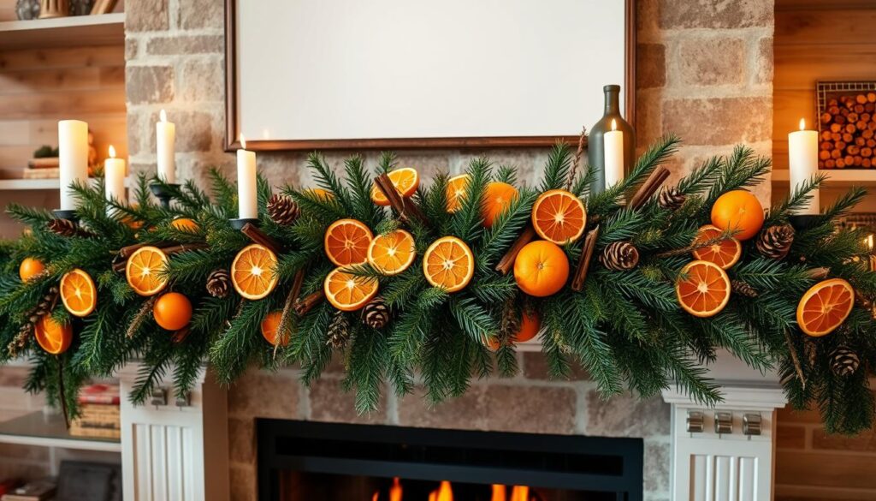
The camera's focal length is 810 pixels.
- lens-to-whole orange @ [541, 269] distance (cm): 104
- camera-to-dried orange slice @ [702, 289] distance (cm): 106
- depth to the cinnamon stick @ [585, 259] (cm): 107
